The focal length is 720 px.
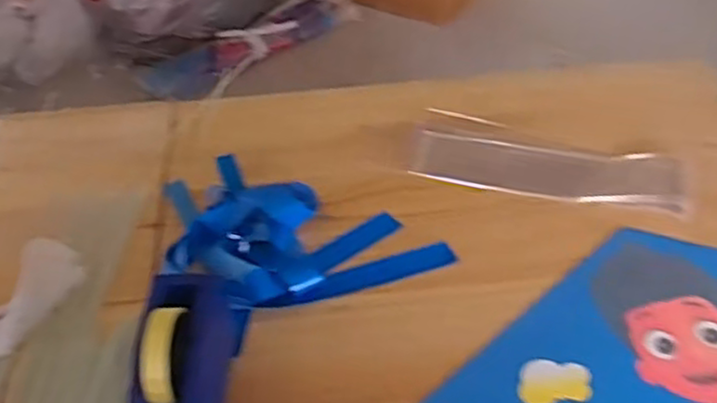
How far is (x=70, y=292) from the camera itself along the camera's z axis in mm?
759

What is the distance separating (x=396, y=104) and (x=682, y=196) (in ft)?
1.253

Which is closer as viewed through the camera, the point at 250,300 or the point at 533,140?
the point at 250,300

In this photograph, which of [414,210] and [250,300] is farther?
[414,210]

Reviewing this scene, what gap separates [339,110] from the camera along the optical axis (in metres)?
0.988

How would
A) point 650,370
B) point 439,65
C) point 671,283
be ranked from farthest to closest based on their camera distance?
point 439,65 → point 671,283 → point 650,370

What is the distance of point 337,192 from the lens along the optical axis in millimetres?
891

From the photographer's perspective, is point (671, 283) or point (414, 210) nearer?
point (671, 283)

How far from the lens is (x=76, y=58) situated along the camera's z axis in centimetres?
195.6

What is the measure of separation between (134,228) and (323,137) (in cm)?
27.1

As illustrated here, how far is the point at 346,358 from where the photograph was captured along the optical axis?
716 mm

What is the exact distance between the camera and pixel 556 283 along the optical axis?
782 millimetres

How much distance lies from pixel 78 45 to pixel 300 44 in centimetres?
60.8

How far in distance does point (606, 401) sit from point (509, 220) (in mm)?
245

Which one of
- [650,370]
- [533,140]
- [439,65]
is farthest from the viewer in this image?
[439,65]

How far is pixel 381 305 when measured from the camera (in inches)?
30.15

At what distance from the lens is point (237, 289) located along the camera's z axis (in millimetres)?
748

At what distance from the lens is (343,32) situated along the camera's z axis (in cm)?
210.8

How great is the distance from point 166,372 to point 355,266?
262mm

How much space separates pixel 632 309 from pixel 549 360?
117mm

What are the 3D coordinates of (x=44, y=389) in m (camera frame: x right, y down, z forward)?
(-0.299, 0.179, 0.687)

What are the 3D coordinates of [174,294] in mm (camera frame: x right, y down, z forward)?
(-163, 82, 638)

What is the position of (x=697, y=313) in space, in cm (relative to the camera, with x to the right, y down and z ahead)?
(35.1, 11.6, 74.9)
